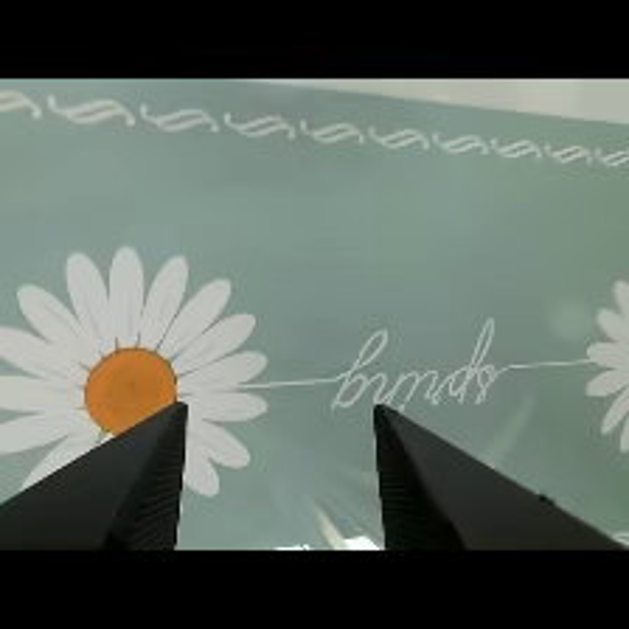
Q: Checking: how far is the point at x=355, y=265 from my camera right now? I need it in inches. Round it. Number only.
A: 13
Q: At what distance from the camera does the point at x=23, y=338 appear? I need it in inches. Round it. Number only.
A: 10
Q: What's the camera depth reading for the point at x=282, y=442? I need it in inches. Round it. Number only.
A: 12
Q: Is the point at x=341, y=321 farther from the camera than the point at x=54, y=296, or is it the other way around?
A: point at x=341, y=321
